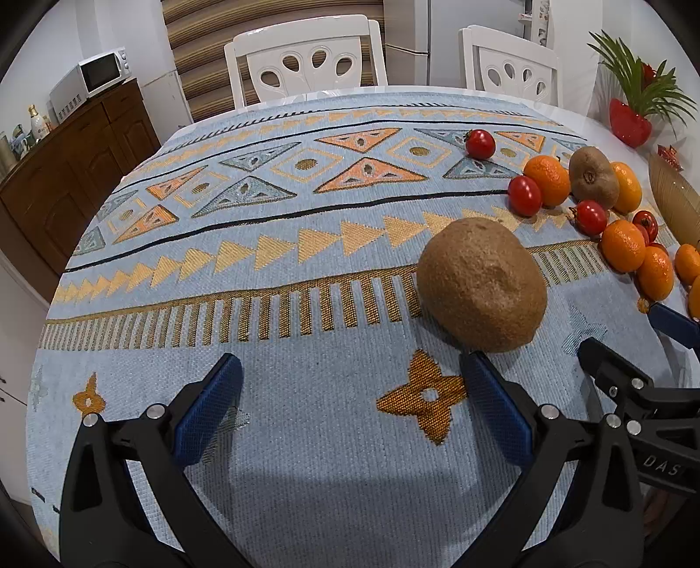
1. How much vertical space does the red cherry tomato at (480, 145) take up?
roughly 25 mm
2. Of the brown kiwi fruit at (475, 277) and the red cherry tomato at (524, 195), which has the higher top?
the brown kiwi fruit
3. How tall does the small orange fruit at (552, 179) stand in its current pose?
roughly 36 mm
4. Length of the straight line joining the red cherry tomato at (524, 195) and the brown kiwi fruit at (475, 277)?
roughly 117 mm
